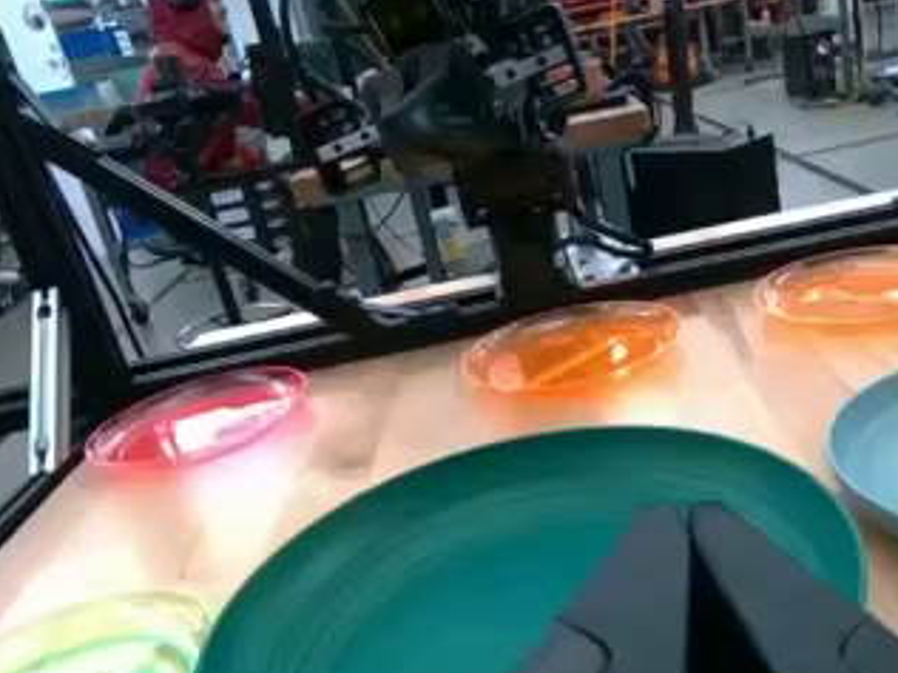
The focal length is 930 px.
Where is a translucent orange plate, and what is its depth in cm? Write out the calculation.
Location: (569, 350)
Edges: (465, 367), (678, 331)
Span in the image = √((678 − 465)² + (367 − 331)²) = 216 px
Real span ≈ 15.4 cm
Depth = focal length × real span ÷ span in the image = 930 × 15.4 ÷ 216 = 66.3 cm
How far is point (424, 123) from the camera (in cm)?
52.5
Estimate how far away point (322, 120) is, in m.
0.583
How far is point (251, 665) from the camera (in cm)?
35.3
